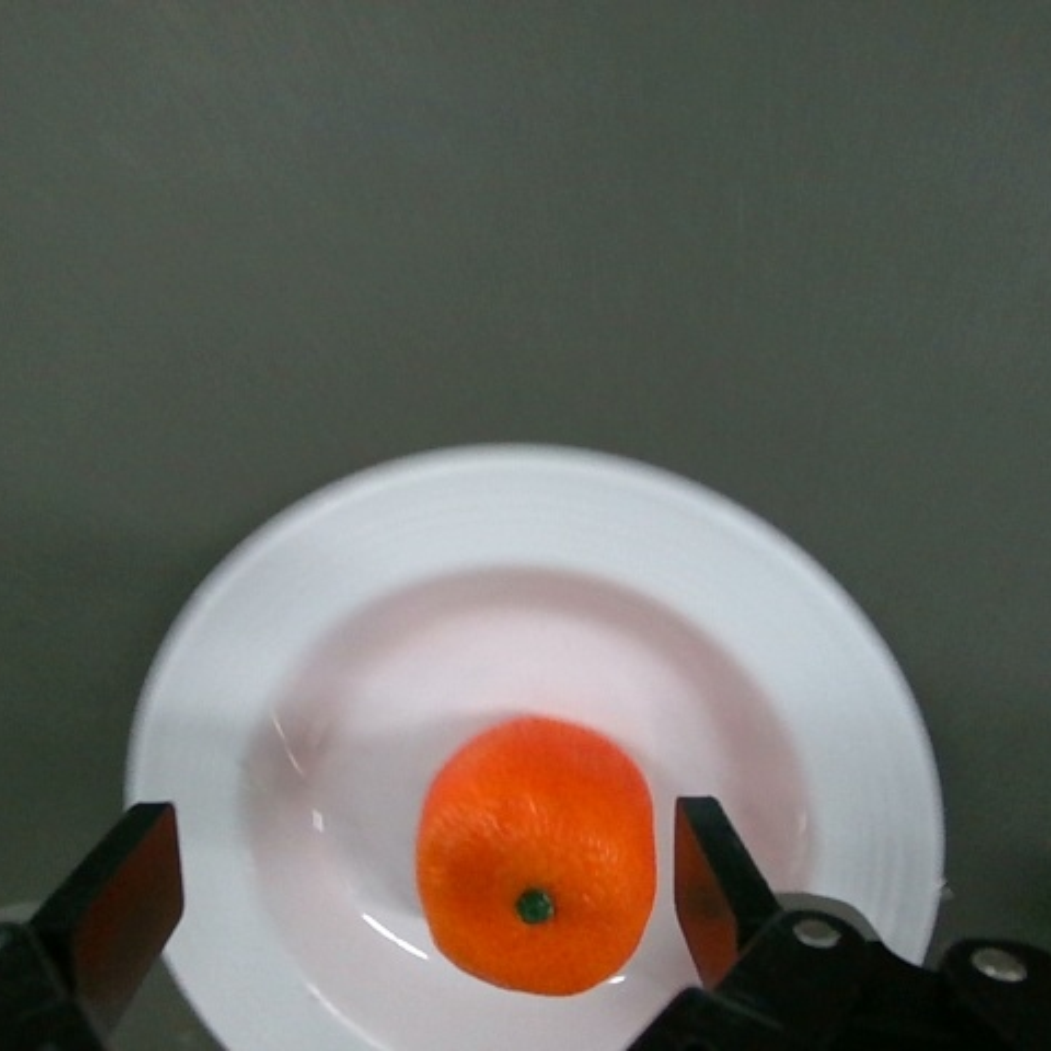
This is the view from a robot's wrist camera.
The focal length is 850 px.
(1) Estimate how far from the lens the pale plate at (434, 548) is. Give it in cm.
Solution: about 24.3 centimeters
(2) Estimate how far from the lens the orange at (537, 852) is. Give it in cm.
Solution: about 21.1 centimeters
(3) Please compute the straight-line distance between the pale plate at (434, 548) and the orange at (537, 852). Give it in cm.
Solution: about 8.6 centimeters
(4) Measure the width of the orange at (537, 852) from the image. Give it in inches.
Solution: about 2.5 inches
